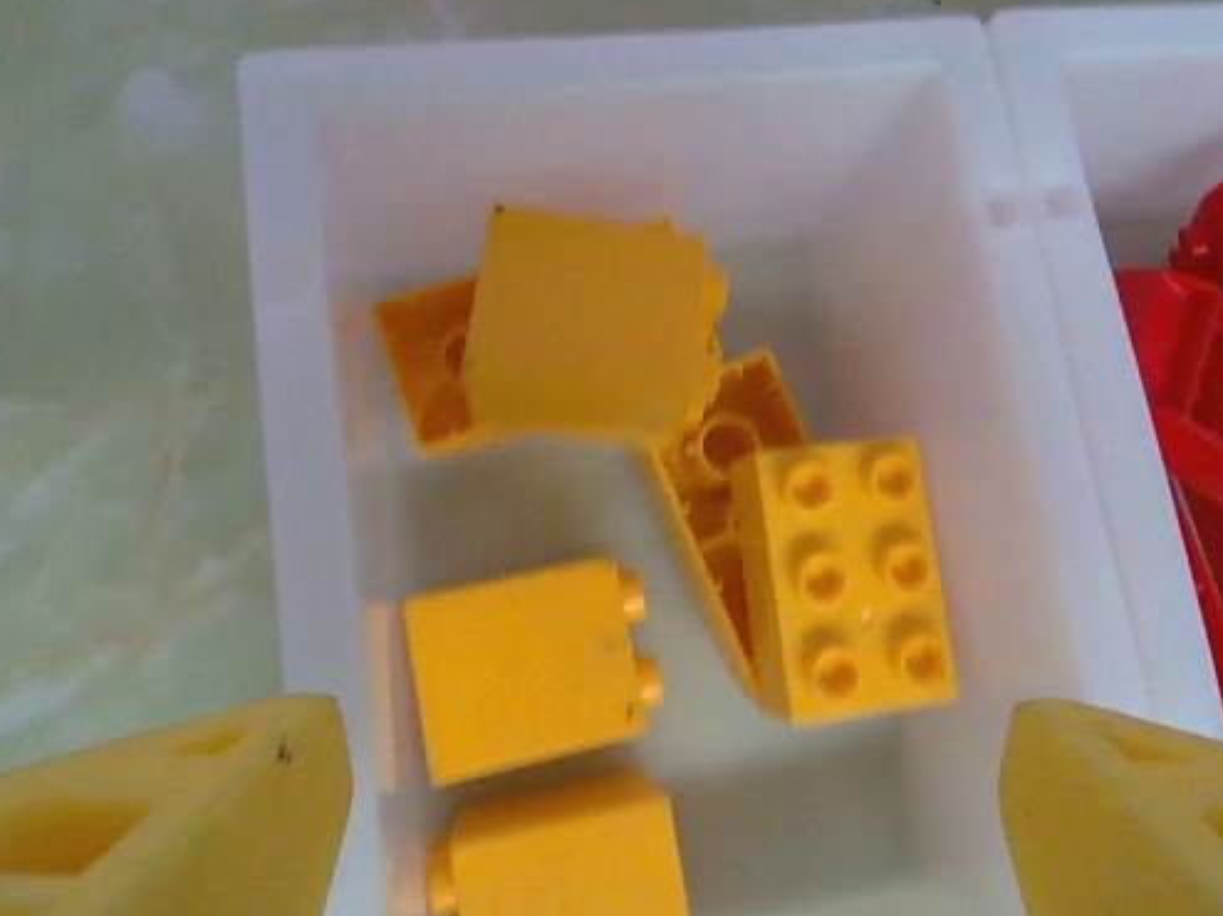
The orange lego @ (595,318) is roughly 42 mm across.
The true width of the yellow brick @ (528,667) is 38 mm.
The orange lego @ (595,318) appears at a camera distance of 165 mm.
